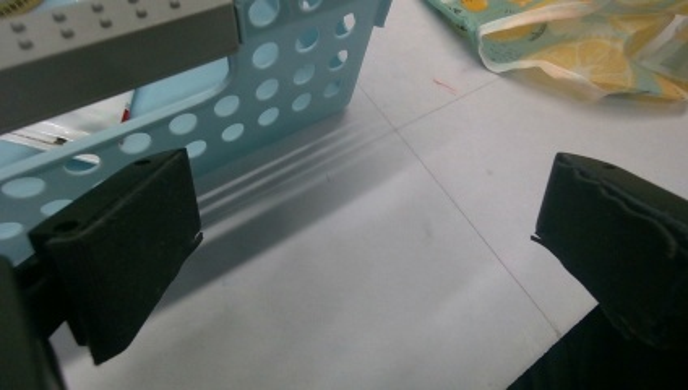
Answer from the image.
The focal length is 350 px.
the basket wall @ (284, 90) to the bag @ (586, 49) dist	174mm
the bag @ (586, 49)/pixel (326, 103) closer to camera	pixel (326, 103)
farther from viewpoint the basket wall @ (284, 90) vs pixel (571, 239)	the basket wall @ (284, 90)
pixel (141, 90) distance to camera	158mm
